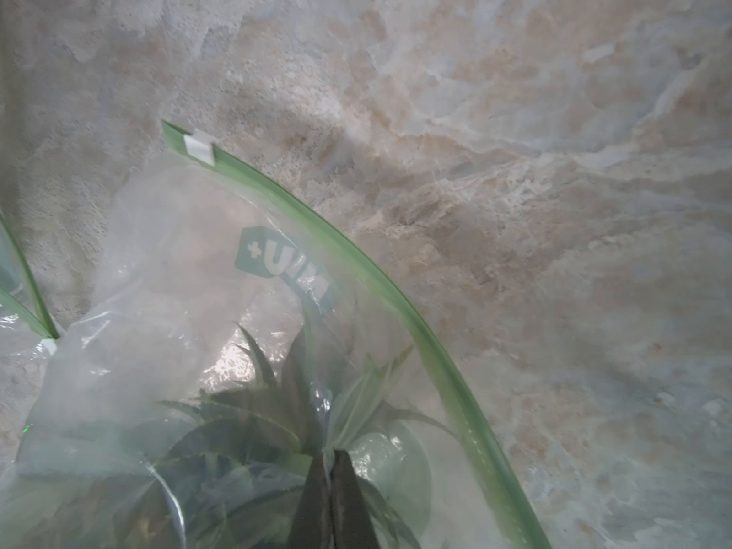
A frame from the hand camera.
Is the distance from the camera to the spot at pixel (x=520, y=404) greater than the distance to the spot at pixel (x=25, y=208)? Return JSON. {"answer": false}
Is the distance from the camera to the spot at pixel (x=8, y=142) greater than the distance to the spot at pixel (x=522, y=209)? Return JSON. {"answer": true}
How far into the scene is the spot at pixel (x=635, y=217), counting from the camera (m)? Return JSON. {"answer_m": 0.149}
